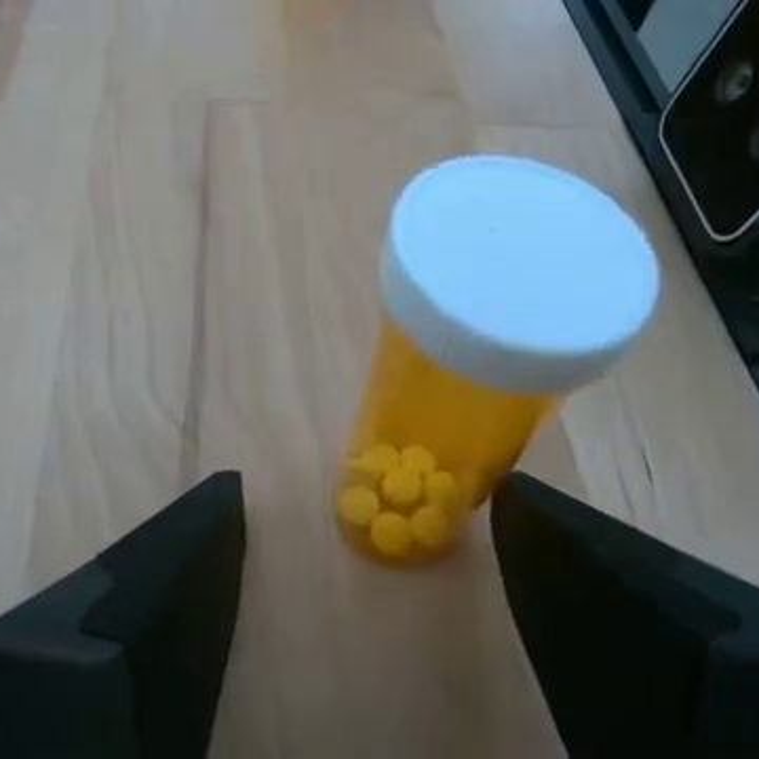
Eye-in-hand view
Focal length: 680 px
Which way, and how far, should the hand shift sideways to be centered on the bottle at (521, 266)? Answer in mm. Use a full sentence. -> For the fingers to line up with the bottle, the hand should shift 10 millimeters to the right.
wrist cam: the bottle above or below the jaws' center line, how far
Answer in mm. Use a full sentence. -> In the gripper frame, the vertical correction needed to align with the bottle is 44 millimeters up.
